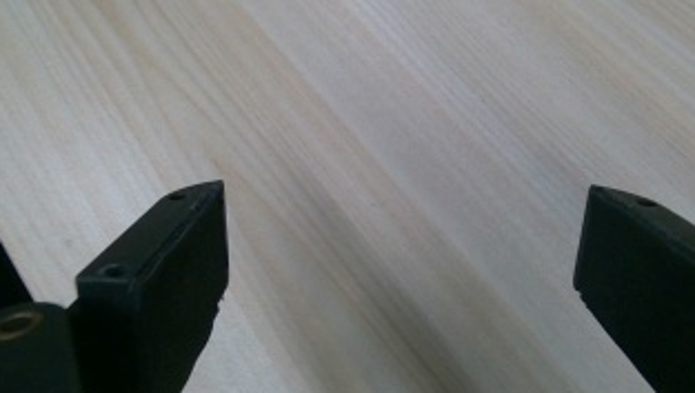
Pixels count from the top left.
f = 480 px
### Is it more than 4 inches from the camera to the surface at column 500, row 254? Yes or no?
Yes

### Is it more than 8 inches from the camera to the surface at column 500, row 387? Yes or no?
No

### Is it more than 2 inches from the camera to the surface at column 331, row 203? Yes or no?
Yes

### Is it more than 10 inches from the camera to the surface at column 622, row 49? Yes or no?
No

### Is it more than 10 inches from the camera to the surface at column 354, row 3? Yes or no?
No

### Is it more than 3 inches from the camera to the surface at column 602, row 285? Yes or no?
Yes

